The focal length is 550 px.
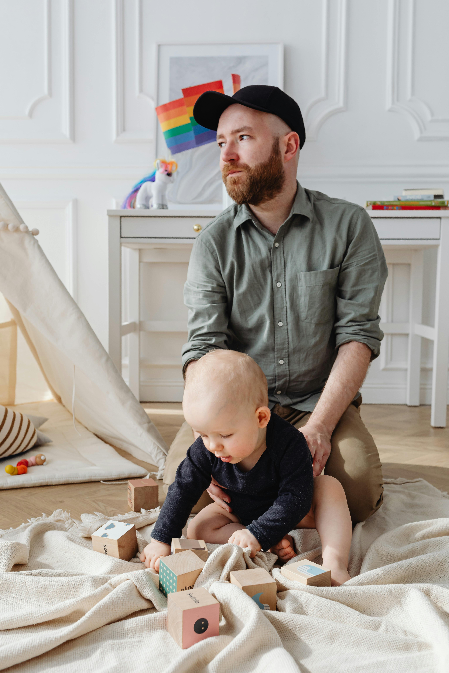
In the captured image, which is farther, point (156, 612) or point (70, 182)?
point (70, 182)

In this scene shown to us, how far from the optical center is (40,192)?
2.43 m

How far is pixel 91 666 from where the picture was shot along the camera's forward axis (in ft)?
2.25

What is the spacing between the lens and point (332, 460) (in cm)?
116

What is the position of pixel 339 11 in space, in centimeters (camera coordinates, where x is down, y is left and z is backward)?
(-135, -48, -230)

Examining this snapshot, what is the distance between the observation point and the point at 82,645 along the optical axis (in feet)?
2.38

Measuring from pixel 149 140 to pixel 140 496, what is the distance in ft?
5.39

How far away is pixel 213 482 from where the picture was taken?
1.03 meters

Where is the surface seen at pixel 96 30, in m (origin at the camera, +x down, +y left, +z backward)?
(-1.30, 0.55, -2.35)

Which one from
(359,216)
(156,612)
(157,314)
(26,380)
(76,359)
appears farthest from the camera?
(157,314)

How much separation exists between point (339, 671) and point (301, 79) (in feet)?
7.26

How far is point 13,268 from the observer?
151 cm

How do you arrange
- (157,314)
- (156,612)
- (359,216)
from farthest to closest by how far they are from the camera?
1. (157,314)
2. (359,216)
3. (156,612)

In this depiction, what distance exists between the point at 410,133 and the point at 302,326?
1.44 m

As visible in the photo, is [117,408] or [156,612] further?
[117,408]

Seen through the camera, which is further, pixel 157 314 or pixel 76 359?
pixel 157 314

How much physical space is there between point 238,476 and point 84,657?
1.19 ft

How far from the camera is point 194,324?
130cm

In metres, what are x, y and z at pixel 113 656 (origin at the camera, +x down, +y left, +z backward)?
(0.41, 0.14, -0.70)

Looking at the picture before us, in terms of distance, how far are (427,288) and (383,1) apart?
1200 mm

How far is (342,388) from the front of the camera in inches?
46.4

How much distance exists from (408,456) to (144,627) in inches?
45.4

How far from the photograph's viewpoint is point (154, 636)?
74 centimetres
